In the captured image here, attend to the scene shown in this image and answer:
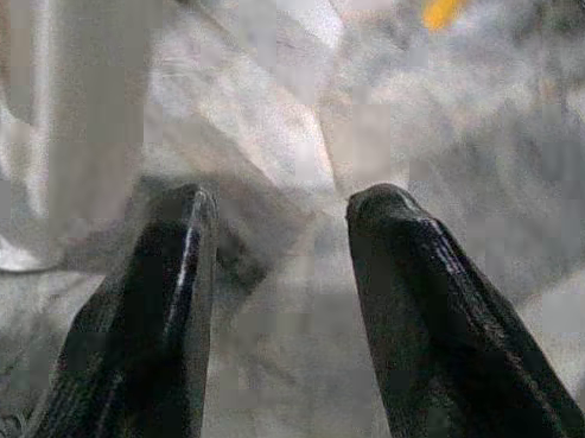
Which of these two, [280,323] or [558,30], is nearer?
[280,323]

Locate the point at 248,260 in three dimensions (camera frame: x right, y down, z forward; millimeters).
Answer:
(-68, 64, 744)

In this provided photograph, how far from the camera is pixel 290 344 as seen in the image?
0.730 meters

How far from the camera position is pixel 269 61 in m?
0.839

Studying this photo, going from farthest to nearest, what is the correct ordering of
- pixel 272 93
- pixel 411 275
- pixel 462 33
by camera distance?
pixel 462 33 > pixel 272 93 > pixel 411 275

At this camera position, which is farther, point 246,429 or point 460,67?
point 460,67

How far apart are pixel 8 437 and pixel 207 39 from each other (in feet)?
2.220

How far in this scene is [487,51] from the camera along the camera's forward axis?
3.111 feet

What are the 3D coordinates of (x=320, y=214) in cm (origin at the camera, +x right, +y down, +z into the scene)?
(4.7, -0.8, 79.2)

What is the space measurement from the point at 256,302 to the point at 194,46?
44.9 cm

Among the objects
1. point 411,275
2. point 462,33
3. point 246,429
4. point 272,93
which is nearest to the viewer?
point 411,275

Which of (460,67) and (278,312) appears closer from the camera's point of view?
(278,312)

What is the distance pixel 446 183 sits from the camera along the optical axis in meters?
0.859

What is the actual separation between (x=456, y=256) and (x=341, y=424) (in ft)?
2.358

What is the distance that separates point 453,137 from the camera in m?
0.884

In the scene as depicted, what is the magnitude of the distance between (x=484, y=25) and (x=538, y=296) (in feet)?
1.779

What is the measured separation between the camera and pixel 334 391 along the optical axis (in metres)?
0.730

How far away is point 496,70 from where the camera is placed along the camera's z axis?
0.941 metres

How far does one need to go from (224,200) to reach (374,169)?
0.878 feet

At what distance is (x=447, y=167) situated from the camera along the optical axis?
0.866 meters

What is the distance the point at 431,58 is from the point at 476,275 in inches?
36.90

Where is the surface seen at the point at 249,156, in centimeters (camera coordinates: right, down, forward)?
(-7.1, -10.4, 78.7)

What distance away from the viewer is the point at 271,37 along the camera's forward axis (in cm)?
85.2
